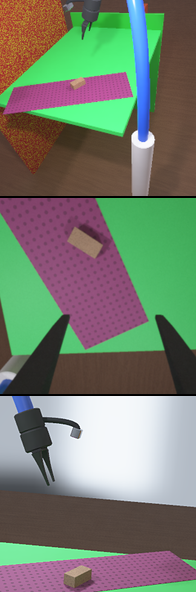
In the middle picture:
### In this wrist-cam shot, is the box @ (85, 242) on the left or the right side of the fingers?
left

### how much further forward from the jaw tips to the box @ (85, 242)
roughly 260 millimetres

